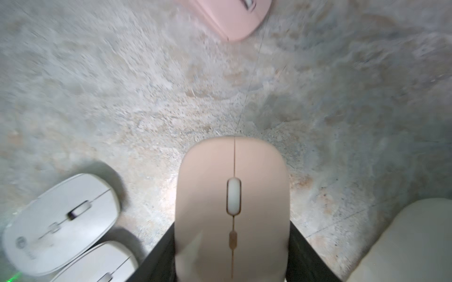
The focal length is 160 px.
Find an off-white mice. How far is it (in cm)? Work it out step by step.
Location: (225, 193)
Edge pixels: (175, 209), (289, 209)
Size in the image = 289 − 175 = 114 px
Physical size ≈ 5.1 cm
Depth = focal length × physical size ÷ size in the image = 160 × 5.1 ÷ 114 = 7.2 cm
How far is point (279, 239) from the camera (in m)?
0.07
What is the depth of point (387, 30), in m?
0.14
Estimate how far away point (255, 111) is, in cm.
14.5
